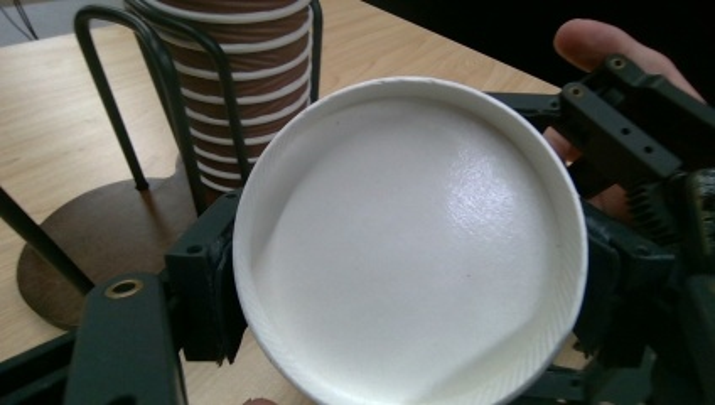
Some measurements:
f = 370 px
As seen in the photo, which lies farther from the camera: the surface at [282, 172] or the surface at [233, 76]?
surface at [233, 76]
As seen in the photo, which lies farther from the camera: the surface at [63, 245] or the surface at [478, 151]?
surface at [63, 245]
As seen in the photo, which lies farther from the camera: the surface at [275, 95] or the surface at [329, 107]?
surface at [275, 95]
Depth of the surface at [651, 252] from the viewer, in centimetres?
6.9
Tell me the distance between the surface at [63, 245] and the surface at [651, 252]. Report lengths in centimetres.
26.8
